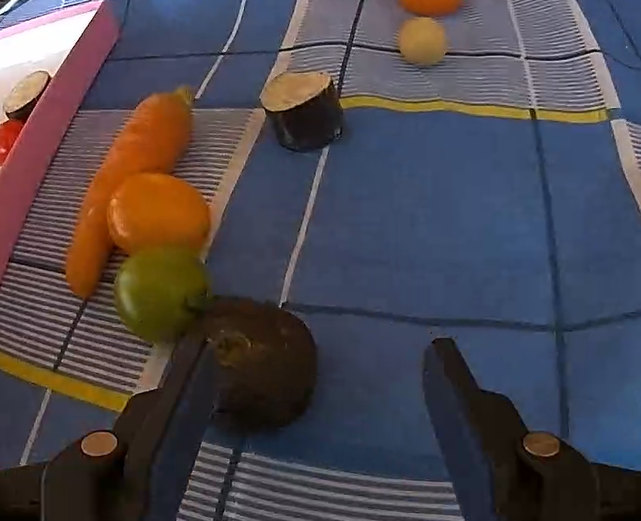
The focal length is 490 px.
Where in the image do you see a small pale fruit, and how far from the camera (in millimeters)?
(422, 41), 220 millimeters

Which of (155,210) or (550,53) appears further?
(550,53)

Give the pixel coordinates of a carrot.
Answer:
[130, 165]

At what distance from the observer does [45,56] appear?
29.6 cm

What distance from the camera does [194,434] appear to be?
0.092 metres

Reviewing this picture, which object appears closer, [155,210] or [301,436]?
[301,436]

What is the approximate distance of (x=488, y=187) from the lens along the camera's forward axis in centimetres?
18.3

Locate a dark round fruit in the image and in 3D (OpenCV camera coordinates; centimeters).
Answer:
(262, 363), at (-1.6, 2.8, 13.2)

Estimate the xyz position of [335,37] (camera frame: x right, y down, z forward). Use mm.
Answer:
(8, -123, 252)

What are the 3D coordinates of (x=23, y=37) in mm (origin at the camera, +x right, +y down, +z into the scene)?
(-223, -161, 289)

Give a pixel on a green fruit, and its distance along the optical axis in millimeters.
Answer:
(160, 291), 147 millimeters

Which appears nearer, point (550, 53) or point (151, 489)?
point (151, 489)

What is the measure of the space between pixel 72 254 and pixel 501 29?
9.66 inches

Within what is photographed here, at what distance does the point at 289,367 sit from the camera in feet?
0.434

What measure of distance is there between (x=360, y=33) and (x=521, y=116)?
10.6cm

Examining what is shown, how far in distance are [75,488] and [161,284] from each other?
0.294ft

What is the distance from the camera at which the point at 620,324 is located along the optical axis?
0.135 m

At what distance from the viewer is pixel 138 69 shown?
26.9 cm

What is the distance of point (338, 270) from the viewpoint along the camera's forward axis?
0.563 ft

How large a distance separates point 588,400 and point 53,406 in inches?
6.98

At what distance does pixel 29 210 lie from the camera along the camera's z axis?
0.211 m
